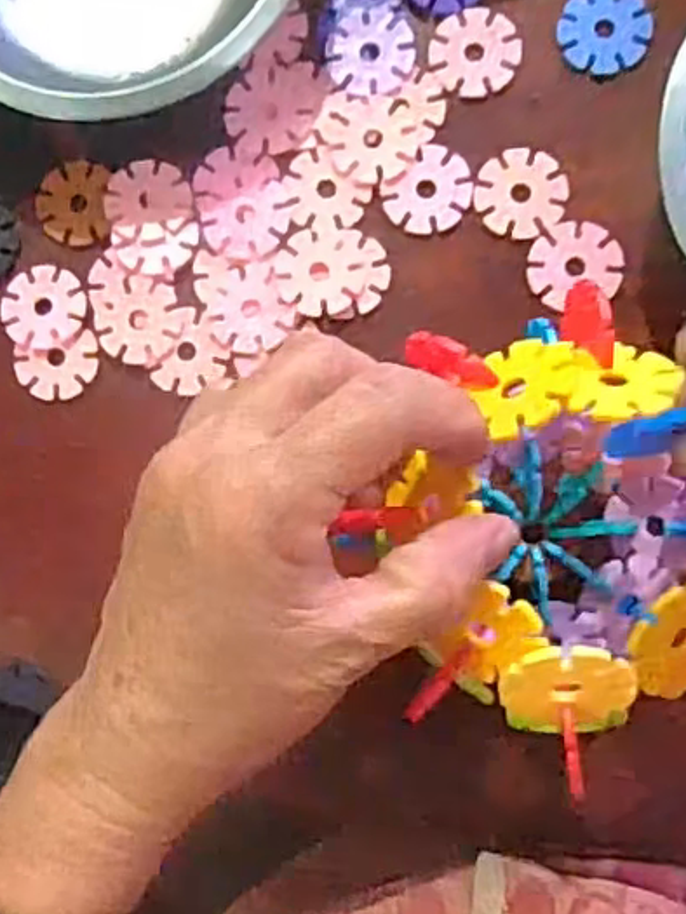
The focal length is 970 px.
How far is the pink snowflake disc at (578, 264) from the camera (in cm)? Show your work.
Endpoints: (525, 266), (625, 266)
True size ≈ 3.5 cm
Size in the image = 625 - 525 = 100 px
Depth = focal length × true size / size in the image = 970 × 3.5 / 100 = 34.0 cm
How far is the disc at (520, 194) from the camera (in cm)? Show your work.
Endpoints: (472, 196), (569, 195)
True size ≈ 3.4 cm
Size in the image = √((569 - 472)² + (196 - 195)²) = 97 px
Depth = focal length × true size / size in the image = 970 × 3.4 / 97 = 34.0 cm
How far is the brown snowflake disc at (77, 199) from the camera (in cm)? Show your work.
Endpoints: (74, 160), (73, 249)
True size ≈ 3.3 cm
Size in the image = √((74 - 73)² + (249 - 160)²) = 89 px
Depth = focal length × true size / size in the image = 970 × 3.3 / 89 = 36.0 cm
